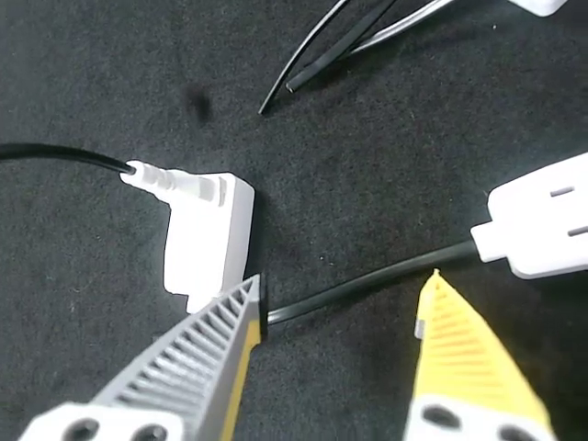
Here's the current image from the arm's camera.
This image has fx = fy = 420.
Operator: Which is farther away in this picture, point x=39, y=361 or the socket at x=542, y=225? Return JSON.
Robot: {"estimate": "point x=39, y=361"}
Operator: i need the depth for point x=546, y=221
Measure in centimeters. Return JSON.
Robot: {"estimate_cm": 11.7}
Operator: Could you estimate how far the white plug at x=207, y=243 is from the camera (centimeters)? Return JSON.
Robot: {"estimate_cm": 16.0}
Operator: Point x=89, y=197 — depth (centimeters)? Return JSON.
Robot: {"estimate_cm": 21.6}
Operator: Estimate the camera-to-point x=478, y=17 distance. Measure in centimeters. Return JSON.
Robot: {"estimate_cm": 16.0}
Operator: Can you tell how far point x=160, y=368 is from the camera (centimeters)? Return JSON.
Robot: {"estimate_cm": 8.8}
